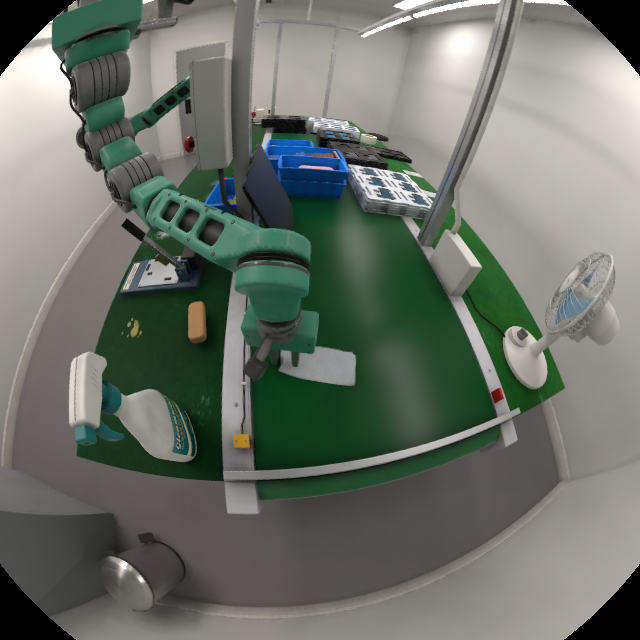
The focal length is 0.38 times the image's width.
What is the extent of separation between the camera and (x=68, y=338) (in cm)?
109.0

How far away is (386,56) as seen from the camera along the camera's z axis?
6.796 ft

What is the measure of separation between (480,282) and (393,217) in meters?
0.406

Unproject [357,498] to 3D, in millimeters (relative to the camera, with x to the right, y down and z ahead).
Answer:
(173, 825, 902)

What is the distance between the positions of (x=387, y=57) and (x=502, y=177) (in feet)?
9.864

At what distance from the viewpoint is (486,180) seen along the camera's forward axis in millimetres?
1647

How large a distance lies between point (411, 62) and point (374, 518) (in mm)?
5146

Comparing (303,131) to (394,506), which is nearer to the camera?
(394,506)

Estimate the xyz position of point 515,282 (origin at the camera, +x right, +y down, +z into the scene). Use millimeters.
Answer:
(1634, -313, 1551)

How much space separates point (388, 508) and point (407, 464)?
2.690 feet

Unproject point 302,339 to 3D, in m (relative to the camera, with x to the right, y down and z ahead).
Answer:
(-0.025, 0.028, 0.342)

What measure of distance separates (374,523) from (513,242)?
7.267 ft

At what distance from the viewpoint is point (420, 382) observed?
472 millimetres

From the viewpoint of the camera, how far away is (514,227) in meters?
1.468

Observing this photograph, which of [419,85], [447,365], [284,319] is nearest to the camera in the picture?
[284,319]

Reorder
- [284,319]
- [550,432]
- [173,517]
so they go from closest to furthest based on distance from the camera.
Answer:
1. [284,319]
2. [173,517]
3. [550,432]

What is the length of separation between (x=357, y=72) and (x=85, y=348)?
4.799m

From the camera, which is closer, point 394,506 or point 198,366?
point 198,366

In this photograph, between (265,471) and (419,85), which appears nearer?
(265,471)

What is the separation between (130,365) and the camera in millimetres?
404

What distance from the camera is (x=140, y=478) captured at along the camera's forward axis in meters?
0.780

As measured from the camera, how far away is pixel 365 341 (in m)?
0.515

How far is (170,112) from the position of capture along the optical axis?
2.377 metres
